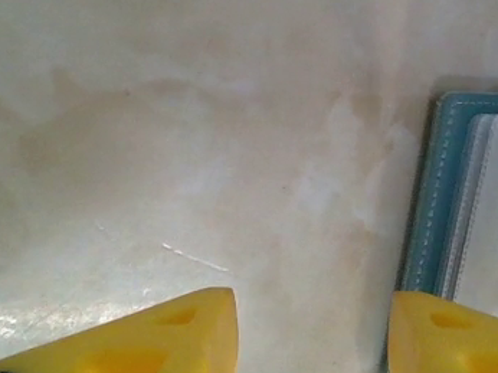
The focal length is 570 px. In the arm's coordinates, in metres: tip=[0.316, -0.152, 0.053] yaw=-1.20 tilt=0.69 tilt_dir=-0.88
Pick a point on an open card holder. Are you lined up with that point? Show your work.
Open card holder: pixel (431, 193)
Spot straight below the gripper: (202, 231)
Offset right in the picture ≈ 0.067 m
Offset up in the picture ≈ -0.006 m (measured in the arm's xy plane; from this camera angle, the point appears above the landing spot)
Picture right, in the arm's axes = (cos(yaw), sin(yaw)) = (cos(-1.20), sin(-1.20)) = (0.362, -0.932)
Picture up, in the arm's axes = (-sin(yaw), cos(yaw)) = (0.932, 0.362)
Move = offset right × picture right + offset up × picture up = 0.067 × (0.362, -0.932) + (-0.006) × (0.932, 0.362) = (0.019, -0.065) m
Goal = tip + move = (0.316, -0.152) + (0.019, -0.065) = (0.335, -0.217) m
Length of the move = √(0.019² + (-0.065)²) = 0.068 m
Lined up (within 0.02 m)? 0.068 ≥ 0.02, so no
